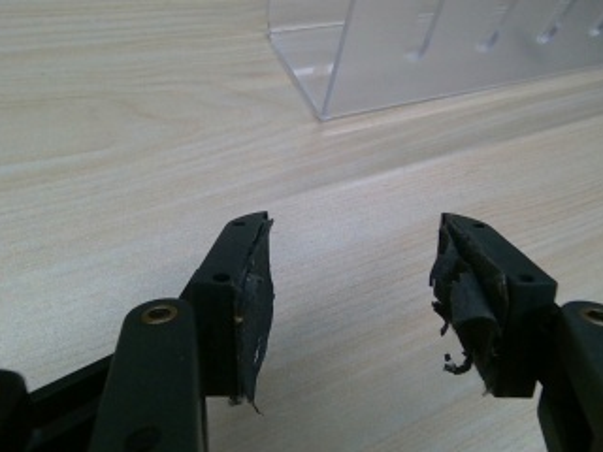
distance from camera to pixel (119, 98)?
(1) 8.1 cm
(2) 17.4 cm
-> 2
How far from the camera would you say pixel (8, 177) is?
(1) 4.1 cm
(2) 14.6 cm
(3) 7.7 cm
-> 2
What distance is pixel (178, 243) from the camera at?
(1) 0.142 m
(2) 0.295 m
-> 1
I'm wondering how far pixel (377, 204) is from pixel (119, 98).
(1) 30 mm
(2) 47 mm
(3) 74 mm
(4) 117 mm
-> 4
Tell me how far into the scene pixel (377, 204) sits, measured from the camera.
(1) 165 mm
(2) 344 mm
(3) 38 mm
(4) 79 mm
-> 1
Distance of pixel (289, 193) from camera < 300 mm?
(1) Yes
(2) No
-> 1
